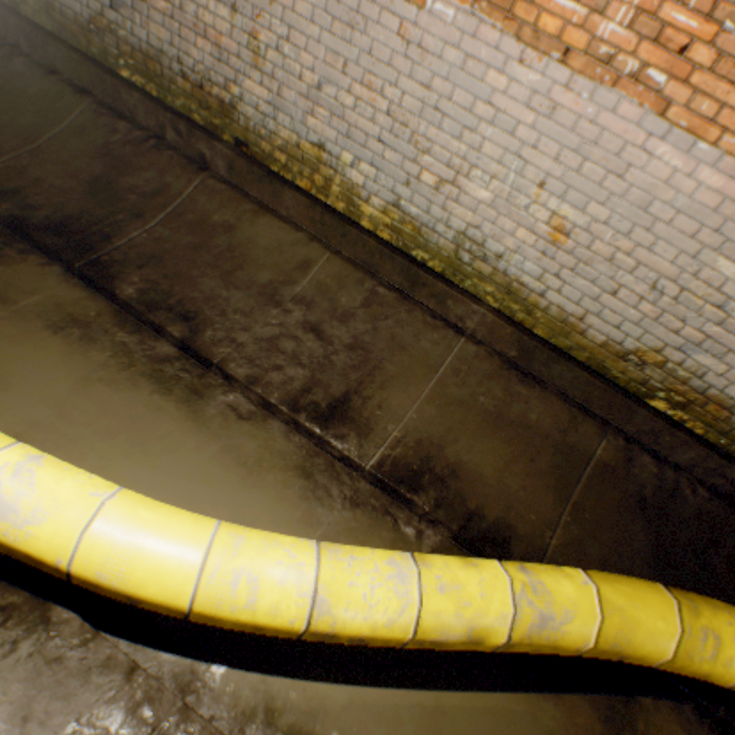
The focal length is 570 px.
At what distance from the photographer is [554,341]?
4161 millimetres

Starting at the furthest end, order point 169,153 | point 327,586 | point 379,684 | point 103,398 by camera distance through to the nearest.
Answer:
point 169,153
point 103,398
point 379,684
point 327,586

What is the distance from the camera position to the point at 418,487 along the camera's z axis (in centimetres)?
363

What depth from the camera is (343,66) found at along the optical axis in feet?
13.0

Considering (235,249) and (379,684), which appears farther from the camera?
(235,249)

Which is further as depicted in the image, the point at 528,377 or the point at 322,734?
the point at 528,377

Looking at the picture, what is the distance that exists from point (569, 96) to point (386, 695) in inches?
135

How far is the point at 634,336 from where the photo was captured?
3.84 meters

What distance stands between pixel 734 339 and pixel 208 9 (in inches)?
167

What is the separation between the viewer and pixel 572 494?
387 cm

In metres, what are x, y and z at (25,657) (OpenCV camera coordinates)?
(-1.44, 1.23, 2.37)

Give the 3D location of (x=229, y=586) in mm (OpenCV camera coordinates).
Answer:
(-557, 898, 2280)

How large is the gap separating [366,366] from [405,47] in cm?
208

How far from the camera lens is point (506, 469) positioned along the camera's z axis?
12.8ft

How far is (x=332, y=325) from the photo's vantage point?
430 cm

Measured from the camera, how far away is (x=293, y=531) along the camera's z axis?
329cm

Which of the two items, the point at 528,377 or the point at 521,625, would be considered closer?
the point at 521,625

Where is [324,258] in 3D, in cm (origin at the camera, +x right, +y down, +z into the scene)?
(-33, -84, 452)

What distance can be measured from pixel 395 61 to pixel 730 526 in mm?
3853

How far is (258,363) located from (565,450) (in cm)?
226

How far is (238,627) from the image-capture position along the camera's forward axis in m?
2.38

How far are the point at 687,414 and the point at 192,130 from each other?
4368mm

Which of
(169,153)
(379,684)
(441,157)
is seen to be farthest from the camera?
(169,153)
